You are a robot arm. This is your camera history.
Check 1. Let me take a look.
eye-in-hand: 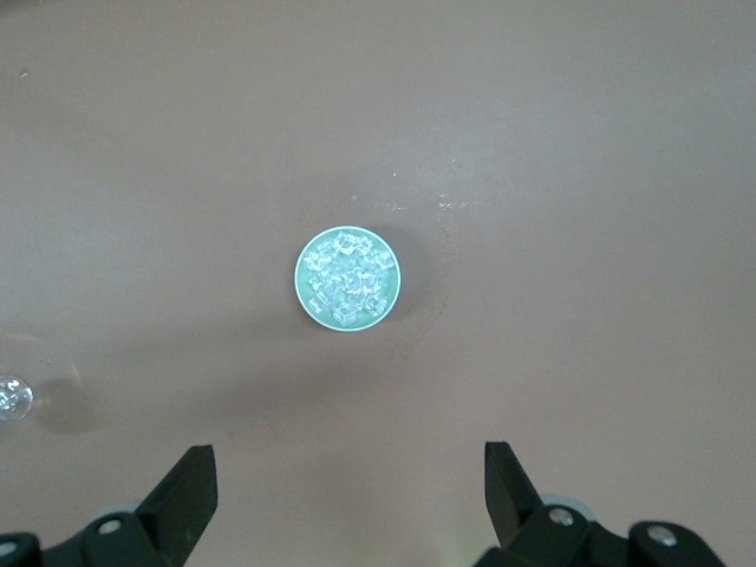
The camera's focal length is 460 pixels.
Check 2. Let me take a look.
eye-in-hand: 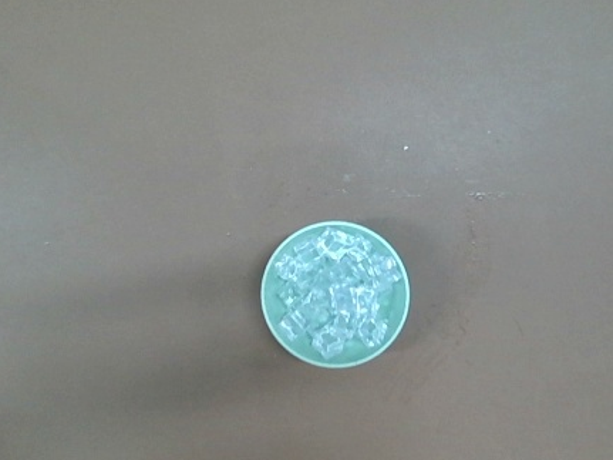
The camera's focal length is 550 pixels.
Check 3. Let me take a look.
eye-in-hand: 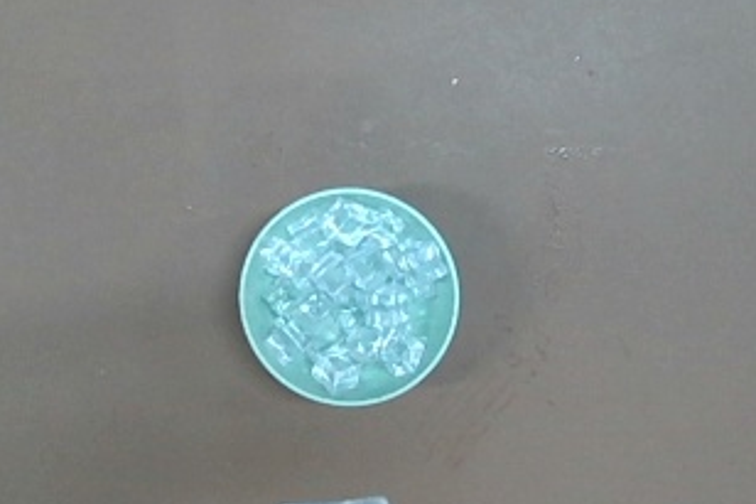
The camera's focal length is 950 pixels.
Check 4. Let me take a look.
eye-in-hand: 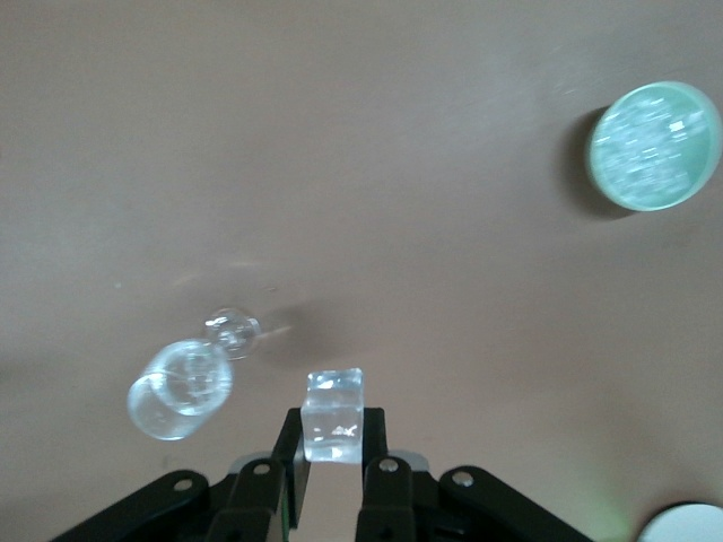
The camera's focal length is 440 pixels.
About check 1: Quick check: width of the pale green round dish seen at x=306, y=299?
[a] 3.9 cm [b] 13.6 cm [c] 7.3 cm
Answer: b
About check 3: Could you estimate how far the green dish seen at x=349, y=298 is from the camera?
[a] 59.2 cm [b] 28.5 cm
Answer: a
